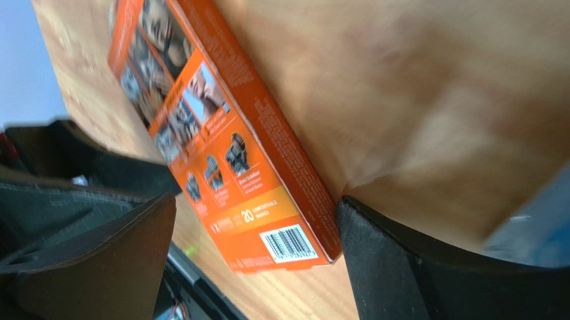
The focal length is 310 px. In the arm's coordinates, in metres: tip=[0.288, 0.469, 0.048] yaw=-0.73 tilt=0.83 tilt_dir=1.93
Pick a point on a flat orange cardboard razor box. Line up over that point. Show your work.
Flat orange cardboard razor box: pixel (228, 156)
Where the gripper would land: (259, 195)
Gap right in the image: about -0.020 m
Gap up in the image: about 0.014 m
Image right, in the arm's axes = (cos(yaw), sin(yaw)) = (cos(-0.73), sin(-0.73)) = (0.745, -0.667)
Image up, in the arm's axes = (-sin(yaw), cos(yaw)) = (0.667, 0.745)
Move = gap right * image right + gap up * image up = -0.020 * (0.745, -0.667) + 0.014 * (0.667, 0.745) = (-0.006, 0.024) m
Goal = tip + move = (0.288, 0.469) + (-0.006, 0.024) = (0.282, 0.493) m
Distance to move = sqrt((-0.006)^2 + 0.024^2) = 0.025 m
Lined up before moving (within 0.02 m)? 0.025 >= 0.02, so no
